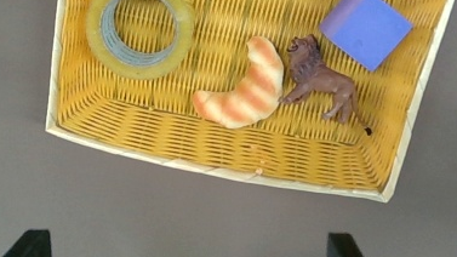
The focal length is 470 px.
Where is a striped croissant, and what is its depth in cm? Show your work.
Location: (236, 108)
Endpoints: (214, 121), (279, 58)
Size in the image = sqrt((279 - 214)^2 + (121 - 58)^2) = 91 px
Real size: about 10.1 cm
Depth = focal length * real size / size in the image = 470 * 10.1 / 91 = 52.2 cm
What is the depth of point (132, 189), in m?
0.599
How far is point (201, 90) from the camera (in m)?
0.550
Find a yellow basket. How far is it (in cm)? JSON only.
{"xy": [140, 119], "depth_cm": 54.7}
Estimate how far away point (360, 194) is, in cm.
50.8
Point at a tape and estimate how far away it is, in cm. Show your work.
Location: (133, 64)
Endpoints: (86, 20), (192, 32)
Size in the image = sqrt((192 - 86)^2 + (32 - 20)^2) = 107 px
Real size: about 10.9 cm
Depth = focal length * real size / size in the image = 470 * 10.9 / 107 = 47.9 cm
